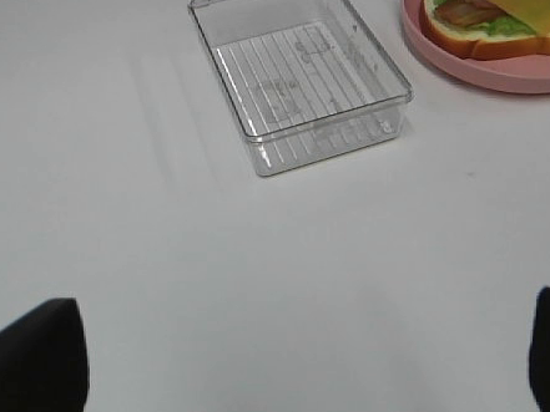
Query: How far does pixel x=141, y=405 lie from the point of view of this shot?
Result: 371 mm
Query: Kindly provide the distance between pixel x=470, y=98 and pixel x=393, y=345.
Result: 239 mm
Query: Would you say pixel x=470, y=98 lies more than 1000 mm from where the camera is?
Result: no
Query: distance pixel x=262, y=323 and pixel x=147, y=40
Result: 325 mm
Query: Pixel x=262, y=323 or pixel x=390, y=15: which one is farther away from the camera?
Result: pixel x=390, y=15
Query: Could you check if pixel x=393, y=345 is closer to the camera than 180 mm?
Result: no
